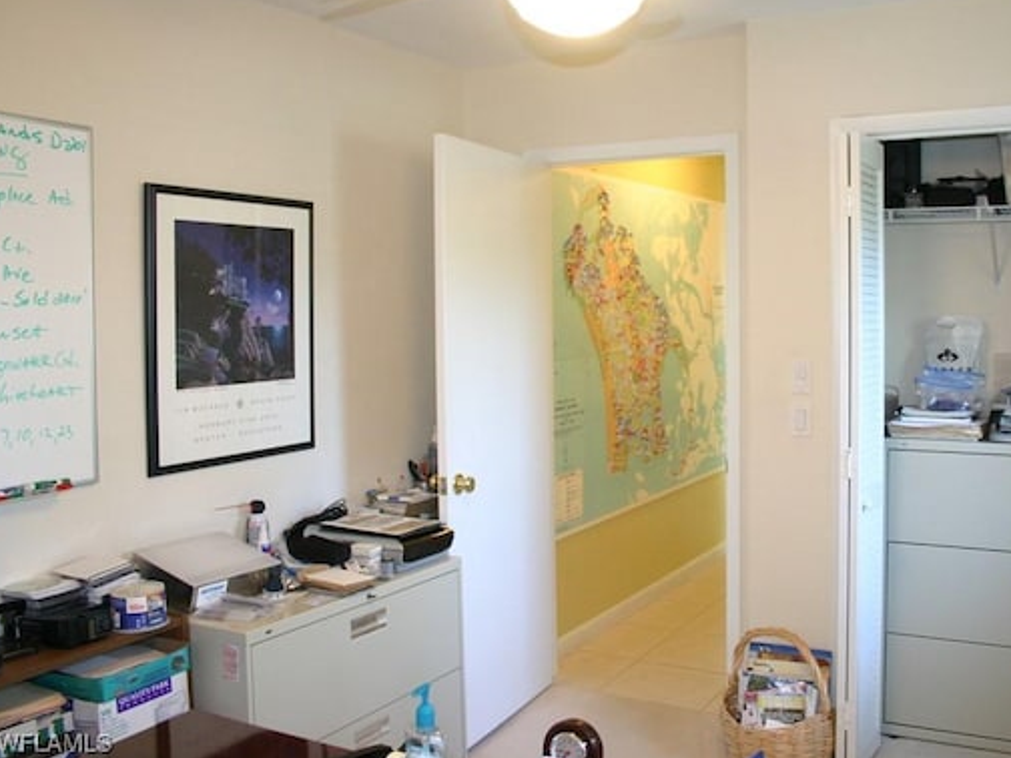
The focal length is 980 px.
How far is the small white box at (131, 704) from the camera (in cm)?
228.1
